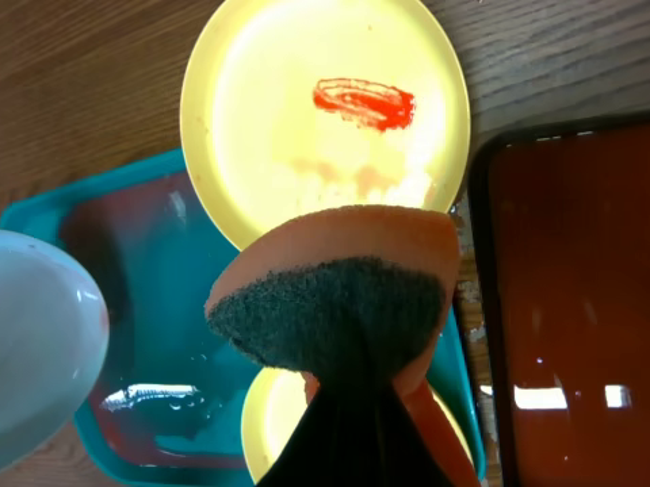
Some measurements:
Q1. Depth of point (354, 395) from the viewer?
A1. approx. 8.0cm

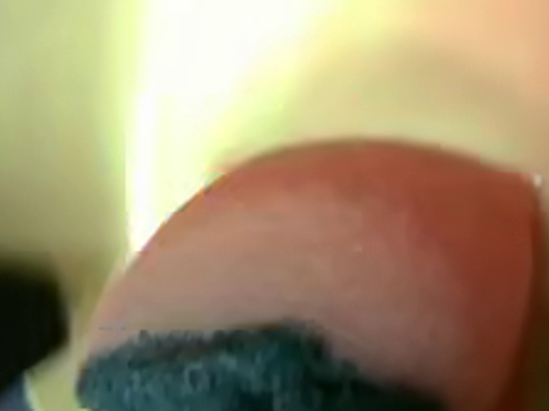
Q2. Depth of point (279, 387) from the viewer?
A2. approx. 9.1cm

